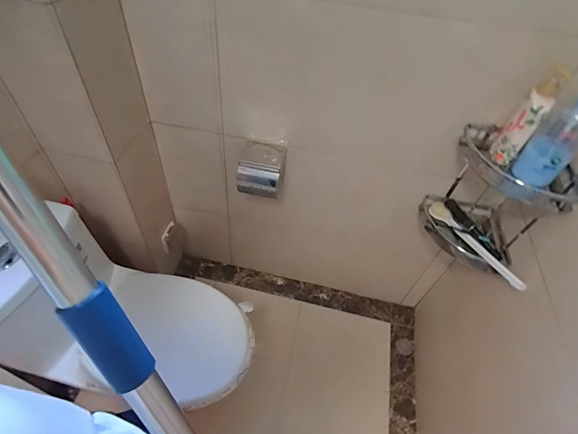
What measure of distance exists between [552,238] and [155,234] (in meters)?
1.162

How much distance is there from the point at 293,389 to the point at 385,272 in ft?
2.001

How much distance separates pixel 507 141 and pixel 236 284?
1073mm

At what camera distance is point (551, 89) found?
0.719m

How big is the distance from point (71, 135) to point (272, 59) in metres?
0.587

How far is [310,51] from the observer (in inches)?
41.41

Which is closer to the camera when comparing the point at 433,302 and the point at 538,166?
the point at 538,166

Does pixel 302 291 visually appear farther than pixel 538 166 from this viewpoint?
Yes

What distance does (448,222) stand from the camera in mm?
1015

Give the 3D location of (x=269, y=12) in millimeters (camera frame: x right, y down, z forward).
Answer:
(-54, -546, 914)

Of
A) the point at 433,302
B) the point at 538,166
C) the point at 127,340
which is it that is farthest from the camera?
the point at 433,302

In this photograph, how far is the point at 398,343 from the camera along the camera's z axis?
1.393m

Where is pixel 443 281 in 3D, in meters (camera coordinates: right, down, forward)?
(0.582, 0.243, 1.326)

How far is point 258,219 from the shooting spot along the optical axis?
1.341 meters

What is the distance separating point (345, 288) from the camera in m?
1.535

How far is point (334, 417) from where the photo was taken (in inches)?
51.72

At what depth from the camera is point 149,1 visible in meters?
0.718

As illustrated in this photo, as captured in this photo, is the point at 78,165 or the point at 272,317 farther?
the point at 272,317

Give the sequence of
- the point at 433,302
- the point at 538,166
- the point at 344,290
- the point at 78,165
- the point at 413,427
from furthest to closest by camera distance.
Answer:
the point at 344,290 > the point at 433,302 > the point at 413,427 > the point at 78,165 > the point at 538,166

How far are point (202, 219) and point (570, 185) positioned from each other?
106.5 cm

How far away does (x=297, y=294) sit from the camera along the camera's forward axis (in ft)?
4.840

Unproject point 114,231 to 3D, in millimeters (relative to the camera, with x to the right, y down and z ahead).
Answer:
(-576, 49, 1103)

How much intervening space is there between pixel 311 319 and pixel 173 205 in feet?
2.443
